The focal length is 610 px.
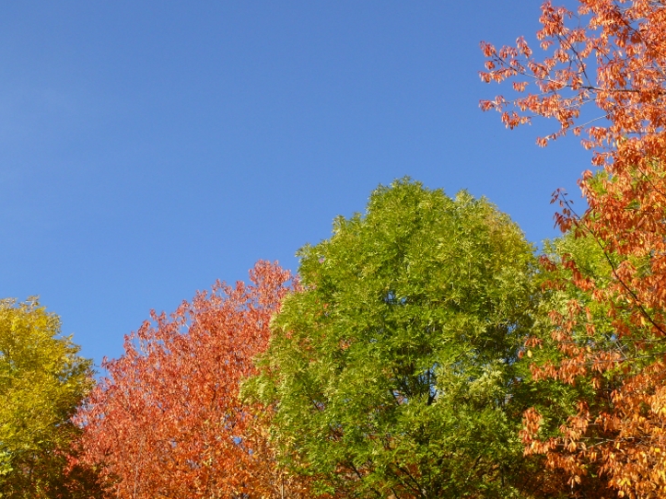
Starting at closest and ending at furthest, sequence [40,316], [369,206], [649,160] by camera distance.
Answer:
[649,160], [369,206], [40,316]

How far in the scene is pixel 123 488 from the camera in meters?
27.5

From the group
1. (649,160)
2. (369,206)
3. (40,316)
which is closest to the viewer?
(649,160)

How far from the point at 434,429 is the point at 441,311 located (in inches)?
139

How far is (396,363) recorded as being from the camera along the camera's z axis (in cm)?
1914

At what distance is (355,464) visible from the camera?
1803 cm

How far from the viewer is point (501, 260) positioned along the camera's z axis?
28479 mm

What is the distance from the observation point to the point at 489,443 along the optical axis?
1774 centimetres

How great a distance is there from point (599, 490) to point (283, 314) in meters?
14.6

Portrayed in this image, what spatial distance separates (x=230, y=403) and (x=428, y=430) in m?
11.4

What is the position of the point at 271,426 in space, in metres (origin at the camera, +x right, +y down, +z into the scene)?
(-2.01, 5.77, 19.77)

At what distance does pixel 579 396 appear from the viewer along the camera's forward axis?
20.2m

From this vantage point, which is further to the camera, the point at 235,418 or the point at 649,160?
the point at 235,418

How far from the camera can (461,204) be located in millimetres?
23162

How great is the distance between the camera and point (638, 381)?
41.1 feet

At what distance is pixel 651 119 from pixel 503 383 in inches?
379

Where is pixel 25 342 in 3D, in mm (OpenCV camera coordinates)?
(-13337, 4015, 26232)

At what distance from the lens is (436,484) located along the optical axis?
60.9 ft

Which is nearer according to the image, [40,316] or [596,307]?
[596,307]

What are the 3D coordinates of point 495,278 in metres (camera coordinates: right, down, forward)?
(5.43, 0.97, 20.45)

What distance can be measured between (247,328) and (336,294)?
10.2m

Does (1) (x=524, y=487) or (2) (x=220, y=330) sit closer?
(1) (x=524, y=487)

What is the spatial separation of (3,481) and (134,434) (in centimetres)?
825
